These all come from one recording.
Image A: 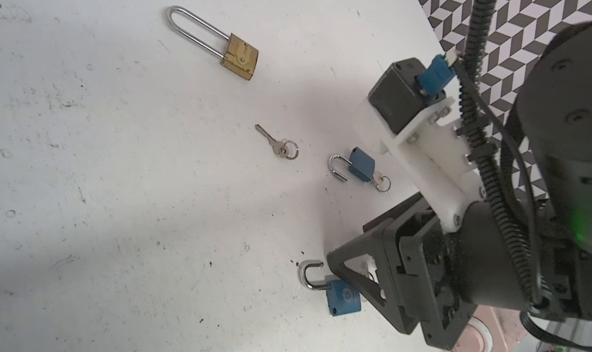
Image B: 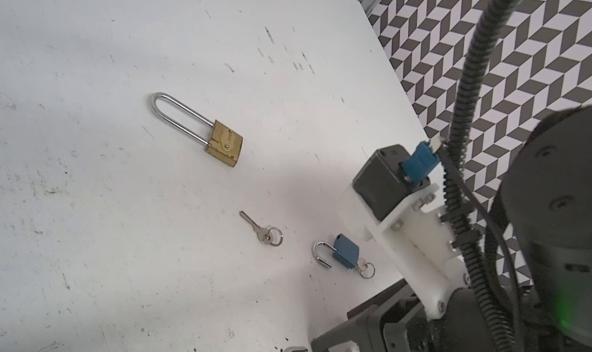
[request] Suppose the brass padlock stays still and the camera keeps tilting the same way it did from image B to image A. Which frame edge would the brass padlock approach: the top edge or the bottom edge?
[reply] the top edge
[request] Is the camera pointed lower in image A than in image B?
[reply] yes
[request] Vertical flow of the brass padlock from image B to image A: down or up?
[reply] up
